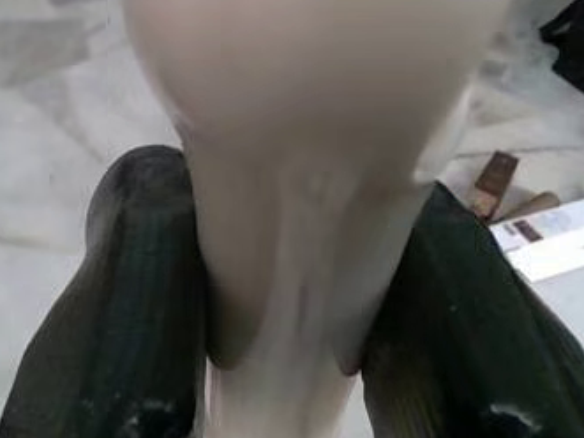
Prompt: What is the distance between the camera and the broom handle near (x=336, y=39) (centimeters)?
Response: 6.2

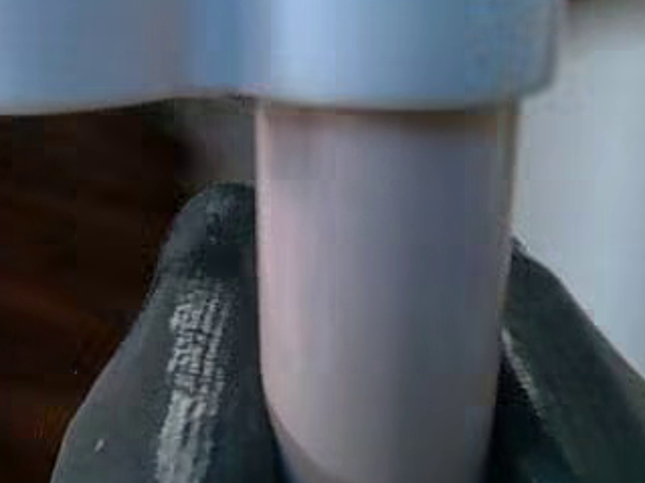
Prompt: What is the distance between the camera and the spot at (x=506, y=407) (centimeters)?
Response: 6.4

